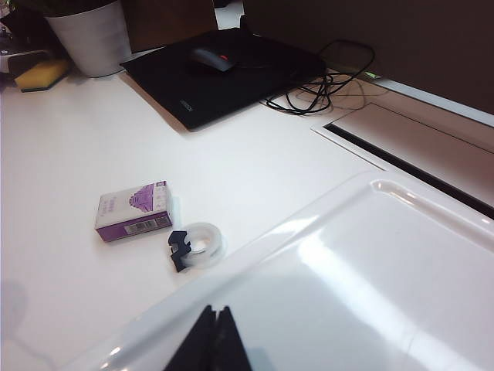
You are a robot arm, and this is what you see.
**Question:** Along whichever side is longest, how long is the purple-and-white box at (136, 210)?
Options: 15.7 centimetres | 32.0 centimetres | 7.7 centimetres
**Answer:** 7.7 centimetres

**Question:** The white pot at (93, 36) or the tape roll at (204, 239): which one is nearer the camera?
Options: the white pot | the tape roll
**Answer:** the tape roll

**Question:** Give me the range from the camera to the purple-and-white box at (136, 210).
Options: 62.7 centimetres | 36.6 centimetres
**Answer:** 36.6 centimetres

**Question:** Compute the depth of the mouse at (204, 56) in camera coordinates.
Options: 23.7 centimetres | 39.0 centimetres | 64.1 centimetres
**Answer:** 64.1 centimetres

